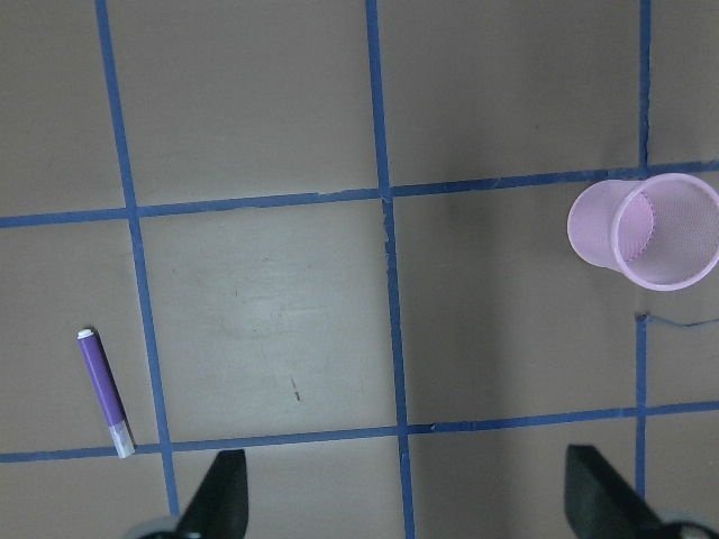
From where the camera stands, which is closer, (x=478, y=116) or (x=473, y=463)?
(x=478, y=116)

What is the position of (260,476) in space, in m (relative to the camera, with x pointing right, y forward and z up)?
(-0.105, 0.534, -0.210)

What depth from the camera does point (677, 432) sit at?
0.527m

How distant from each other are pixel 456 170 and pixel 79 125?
1.150ft

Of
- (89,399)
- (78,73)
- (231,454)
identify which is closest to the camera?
(231,454)

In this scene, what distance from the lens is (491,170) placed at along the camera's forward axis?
1.592 feet

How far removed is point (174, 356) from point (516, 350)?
13.25 inches

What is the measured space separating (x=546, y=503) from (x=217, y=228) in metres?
0.435

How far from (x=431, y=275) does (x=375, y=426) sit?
16.3cm

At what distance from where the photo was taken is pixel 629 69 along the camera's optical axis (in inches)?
18.54

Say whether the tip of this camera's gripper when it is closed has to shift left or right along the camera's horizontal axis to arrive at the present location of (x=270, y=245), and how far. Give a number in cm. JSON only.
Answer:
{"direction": "left", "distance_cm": 10.0}

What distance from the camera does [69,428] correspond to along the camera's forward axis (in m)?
0.526

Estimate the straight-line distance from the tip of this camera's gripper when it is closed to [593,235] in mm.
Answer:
344

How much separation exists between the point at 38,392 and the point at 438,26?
1.713 ft

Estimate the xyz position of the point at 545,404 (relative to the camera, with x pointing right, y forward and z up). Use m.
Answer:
(0.183, 0.522, -0.134)

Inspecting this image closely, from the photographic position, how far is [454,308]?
1.661ft

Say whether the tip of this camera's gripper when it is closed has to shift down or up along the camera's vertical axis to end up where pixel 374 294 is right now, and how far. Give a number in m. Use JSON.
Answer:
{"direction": "up", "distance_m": 0.035}

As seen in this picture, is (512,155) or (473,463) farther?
(473,463)

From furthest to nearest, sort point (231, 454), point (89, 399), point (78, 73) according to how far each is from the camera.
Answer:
point (89, 399)
point (78, 73)
point (231, 454)

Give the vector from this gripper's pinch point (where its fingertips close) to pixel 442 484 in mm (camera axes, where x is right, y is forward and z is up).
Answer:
(69, 376, -162)

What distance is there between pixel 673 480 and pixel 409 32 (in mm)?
517

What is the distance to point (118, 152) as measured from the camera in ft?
1.582

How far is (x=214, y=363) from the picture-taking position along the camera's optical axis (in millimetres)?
515

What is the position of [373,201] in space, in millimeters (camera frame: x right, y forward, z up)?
(10, 490, 66)

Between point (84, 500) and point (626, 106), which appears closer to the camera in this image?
point (626, 106)

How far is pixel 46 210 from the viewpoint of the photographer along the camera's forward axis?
0.491 metres

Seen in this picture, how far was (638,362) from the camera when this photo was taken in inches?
20.27
